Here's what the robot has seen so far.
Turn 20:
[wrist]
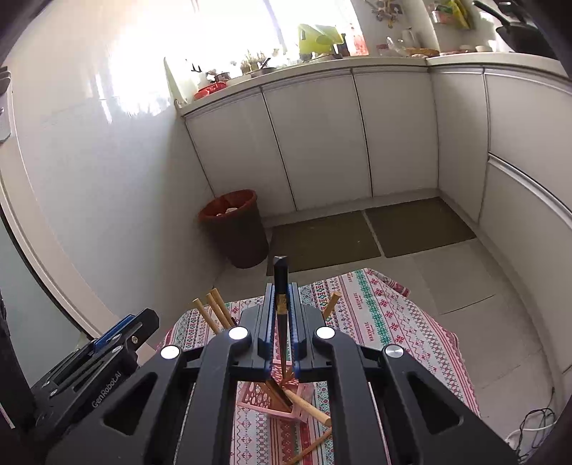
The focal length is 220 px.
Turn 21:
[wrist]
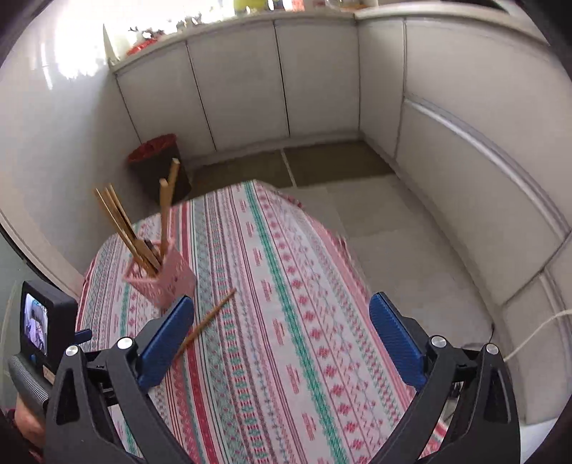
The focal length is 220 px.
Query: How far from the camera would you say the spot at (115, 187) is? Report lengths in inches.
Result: 28.6 in
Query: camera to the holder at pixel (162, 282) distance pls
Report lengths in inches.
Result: 10.3 in
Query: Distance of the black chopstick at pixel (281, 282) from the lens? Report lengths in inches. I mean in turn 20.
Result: 4.4 in
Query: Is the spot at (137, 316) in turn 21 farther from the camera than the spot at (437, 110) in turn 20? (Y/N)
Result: N
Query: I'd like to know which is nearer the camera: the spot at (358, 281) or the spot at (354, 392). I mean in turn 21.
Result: the spot at (354, 392)
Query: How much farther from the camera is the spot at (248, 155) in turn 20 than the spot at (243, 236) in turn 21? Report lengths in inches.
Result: 21.9 in
